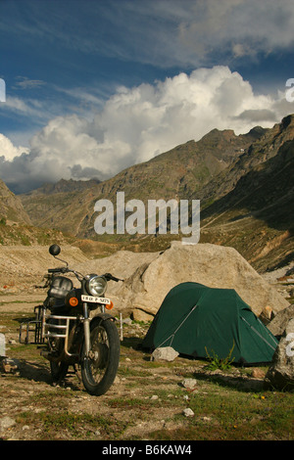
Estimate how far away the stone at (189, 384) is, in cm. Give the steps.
Endpoints: (181, 383), (196, 383)
Physical size ≈ 34.5 cm
Size in the image = 196 − 181 = 15 px
Focal length ≈ 390 px
Depth = focal length × physical size / size in the image = 390 × 34.5 / 15 = 897.0 cm
